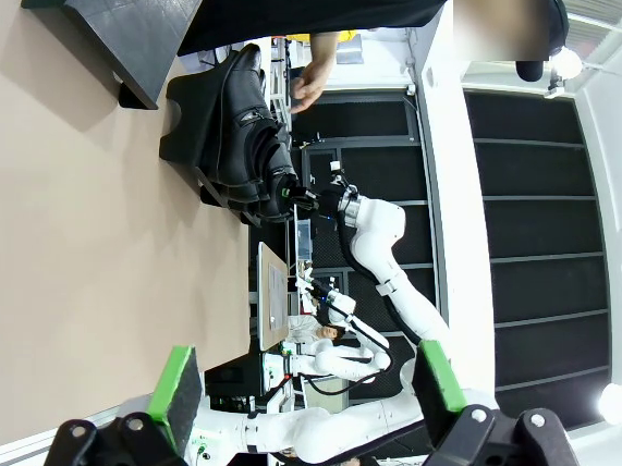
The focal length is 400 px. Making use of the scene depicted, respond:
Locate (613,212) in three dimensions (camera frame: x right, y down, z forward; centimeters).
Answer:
(363.3, -26.5, 375.5)

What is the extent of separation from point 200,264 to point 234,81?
377 mm

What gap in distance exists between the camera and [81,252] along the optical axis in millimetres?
381

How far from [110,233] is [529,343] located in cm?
463.4

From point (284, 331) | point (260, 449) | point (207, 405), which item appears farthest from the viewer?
point (284, 331)

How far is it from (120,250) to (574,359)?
4.975 metres

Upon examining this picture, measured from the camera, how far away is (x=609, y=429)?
10.923 feet

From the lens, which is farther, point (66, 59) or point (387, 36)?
point (387, 36)

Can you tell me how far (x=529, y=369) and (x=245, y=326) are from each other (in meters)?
4.037

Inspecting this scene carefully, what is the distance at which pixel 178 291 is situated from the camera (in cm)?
66.6

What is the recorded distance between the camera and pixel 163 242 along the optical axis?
618mm

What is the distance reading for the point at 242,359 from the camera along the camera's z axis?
201.0cm

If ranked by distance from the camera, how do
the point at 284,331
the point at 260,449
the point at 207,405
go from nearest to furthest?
the point at 260,449 → the point at 207,405 → the point at 284,331

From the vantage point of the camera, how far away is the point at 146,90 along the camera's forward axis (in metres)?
0.416

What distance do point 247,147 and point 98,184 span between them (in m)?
0.275

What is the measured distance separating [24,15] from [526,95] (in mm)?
5597

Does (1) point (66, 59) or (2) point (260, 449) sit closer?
(1) point (66, 59)

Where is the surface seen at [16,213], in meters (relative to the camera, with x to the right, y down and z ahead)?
(-0.257, -0.018, 0.278)

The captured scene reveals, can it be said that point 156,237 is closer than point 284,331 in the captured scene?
Yes

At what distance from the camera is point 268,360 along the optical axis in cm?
209.5

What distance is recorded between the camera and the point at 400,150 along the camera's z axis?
496.0 cm

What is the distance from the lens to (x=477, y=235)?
164.82 inches

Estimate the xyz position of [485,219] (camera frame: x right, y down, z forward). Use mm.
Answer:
(1993, -163, 4223)
